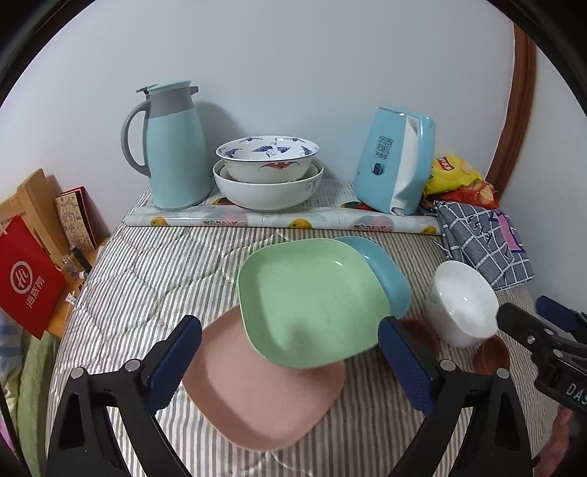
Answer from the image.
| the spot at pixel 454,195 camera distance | 40.3 centimetres |
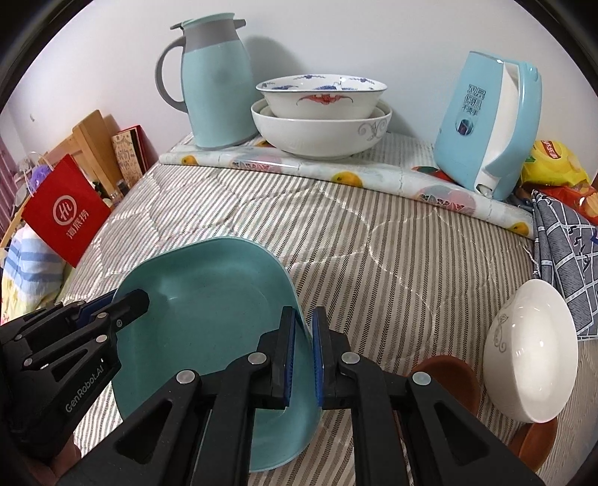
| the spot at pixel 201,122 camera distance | 30.3 centimetres |
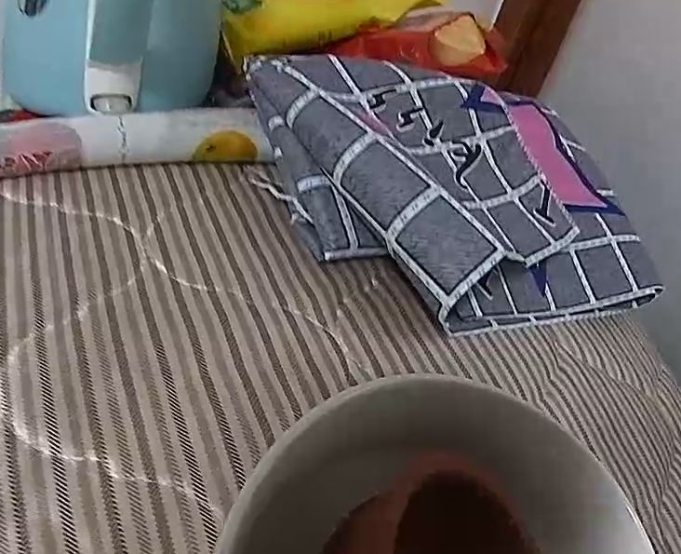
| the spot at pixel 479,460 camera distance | 14.0 centimetres |
